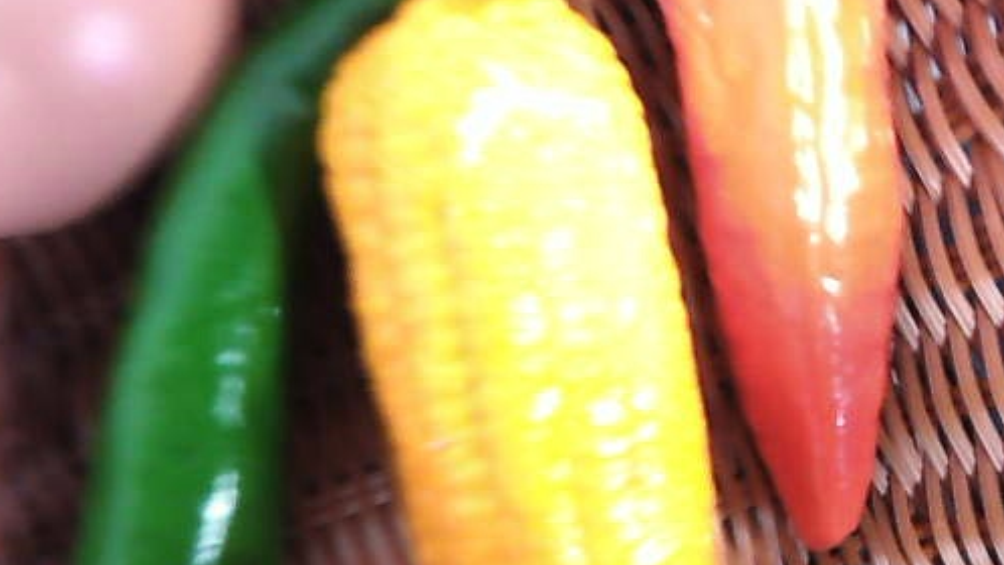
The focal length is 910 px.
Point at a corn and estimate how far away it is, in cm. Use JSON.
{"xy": [486, 150], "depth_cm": 11.9}
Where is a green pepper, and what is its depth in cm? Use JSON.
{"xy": [182, 527], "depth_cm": 12.7}
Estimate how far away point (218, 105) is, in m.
0.141
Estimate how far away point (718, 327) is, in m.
0.168
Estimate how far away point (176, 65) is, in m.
0.139
